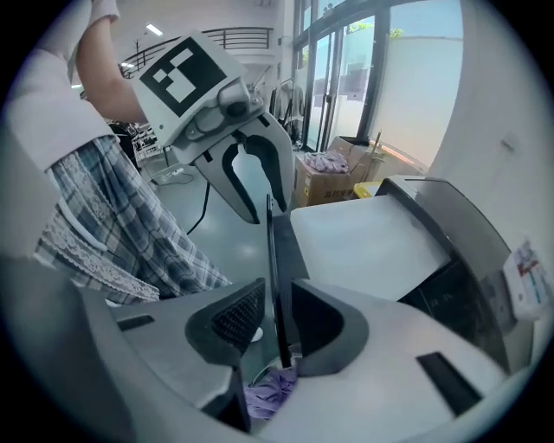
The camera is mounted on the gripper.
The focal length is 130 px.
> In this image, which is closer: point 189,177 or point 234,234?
point 234,234
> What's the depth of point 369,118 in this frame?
1.12m
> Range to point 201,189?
1.72m
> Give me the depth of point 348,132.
1.57m
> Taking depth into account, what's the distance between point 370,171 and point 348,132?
1.03m
